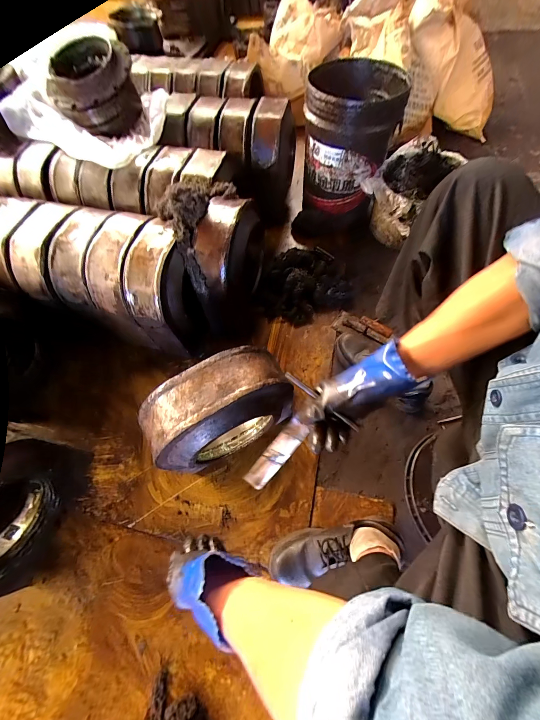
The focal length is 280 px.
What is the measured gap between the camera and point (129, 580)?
600mm

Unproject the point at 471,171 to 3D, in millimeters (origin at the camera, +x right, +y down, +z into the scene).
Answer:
(281, -263, 385)

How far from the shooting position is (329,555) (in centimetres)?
53.1

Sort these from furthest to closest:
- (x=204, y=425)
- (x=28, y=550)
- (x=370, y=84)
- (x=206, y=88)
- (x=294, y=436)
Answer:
(x=206, y=88) → (x=370, y=84) → (x=28, y=550) → (x=294, y=436) → (x=204, y=425)

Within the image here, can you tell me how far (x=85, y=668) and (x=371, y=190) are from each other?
4.538 feet

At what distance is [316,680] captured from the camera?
0.170 m

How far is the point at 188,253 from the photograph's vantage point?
62.0 cm

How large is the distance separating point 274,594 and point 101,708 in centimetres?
56.9

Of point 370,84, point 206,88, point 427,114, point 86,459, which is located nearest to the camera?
point 86,459

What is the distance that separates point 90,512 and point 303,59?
2024 millimetres

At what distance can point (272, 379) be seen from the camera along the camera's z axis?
1.573 ft

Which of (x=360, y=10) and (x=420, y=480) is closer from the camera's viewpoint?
(x=420, y=480)

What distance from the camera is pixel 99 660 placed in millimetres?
548

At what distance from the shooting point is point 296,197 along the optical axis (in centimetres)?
113.8

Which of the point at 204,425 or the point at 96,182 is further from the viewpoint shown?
the point at 96,182

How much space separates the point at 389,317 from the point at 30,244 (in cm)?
84.7

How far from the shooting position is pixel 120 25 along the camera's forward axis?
1284 mm

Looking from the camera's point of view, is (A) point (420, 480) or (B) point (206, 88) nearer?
(A) point (420, 480)

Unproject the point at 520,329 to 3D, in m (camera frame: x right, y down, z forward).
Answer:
(0.305, -0.037, 0.336)

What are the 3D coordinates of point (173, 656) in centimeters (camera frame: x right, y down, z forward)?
(-19.1, 58.5, 54.4)

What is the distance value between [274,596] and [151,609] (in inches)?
18.77

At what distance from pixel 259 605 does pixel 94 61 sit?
135.4 centimetres

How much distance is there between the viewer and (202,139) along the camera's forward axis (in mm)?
927
